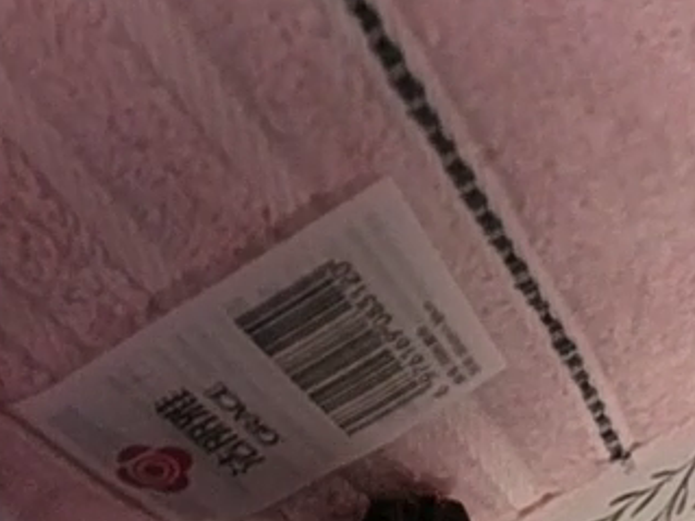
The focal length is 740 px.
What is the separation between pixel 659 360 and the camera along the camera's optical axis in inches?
3.78

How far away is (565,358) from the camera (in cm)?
9.1

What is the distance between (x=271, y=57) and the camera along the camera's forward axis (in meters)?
0.063

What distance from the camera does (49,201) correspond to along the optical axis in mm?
66

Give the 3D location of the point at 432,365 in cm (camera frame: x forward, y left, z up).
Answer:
(8.7, -1.0, -1.2)

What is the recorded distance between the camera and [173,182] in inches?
2.66

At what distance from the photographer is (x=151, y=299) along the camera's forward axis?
0.074 metres

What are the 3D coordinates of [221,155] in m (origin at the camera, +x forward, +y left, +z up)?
(0.067, 0.012, 0.009)

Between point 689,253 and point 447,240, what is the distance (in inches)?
1.31

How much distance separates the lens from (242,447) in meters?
0.089

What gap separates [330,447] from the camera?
0.302 ft

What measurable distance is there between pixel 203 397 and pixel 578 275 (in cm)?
4.5

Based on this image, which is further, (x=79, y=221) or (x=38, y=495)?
(x=38, y=495)

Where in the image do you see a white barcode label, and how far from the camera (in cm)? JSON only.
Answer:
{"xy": [269, 371], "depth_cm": 8.3}

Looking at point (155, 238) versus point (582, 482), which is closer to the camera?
point (155, 238)

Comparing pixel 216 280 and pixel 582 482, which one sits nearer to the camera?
pixel 216 280

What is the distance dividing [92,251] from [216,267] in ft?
0.041
